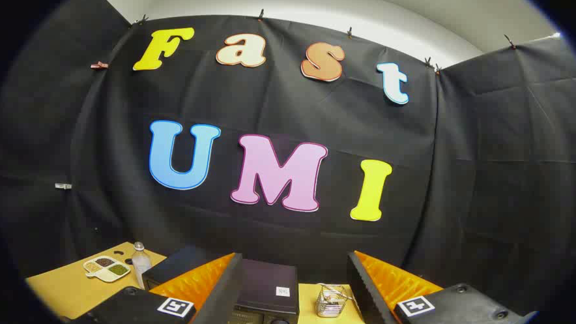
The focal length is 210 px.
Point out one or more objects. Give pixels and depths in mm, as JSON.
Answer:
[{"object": "toaster oven", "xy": [263, 307], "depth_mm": 286}]

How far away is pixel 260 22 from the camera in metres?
0.842

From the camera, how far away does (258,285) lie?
36.7 centimetres

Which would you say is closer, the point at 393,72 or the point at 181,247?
the point at 181,247

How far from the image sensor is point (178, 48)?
0.800 meters

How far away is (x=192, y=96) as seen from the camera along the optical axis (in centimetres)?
79.7

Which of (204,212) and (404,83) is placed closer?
(204,212)

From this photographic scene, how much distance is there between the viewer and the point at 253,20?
33.37 inches

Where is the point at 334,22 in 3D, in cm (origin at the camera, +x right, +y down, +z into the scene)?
(24.6, -88.6, 91.3)

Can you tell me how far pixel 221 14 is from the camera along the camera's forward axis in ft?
2.738

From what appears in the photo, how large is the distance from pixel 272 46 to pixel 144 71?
63.7 cm

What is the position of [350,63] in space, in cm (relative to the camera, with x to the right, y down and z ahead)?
(28.9, -53.8, 88.2)

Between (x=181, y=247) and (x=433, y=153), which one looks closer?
(x=181, y=247)

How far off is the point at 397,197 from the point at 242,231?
683 mm

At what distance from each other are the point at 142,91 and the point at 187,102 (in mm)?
277

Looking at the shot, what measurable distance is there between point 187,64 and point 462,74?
1391 millimetres

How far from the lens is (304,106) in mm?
830

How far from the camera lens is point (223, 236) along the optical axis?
0.765 metres
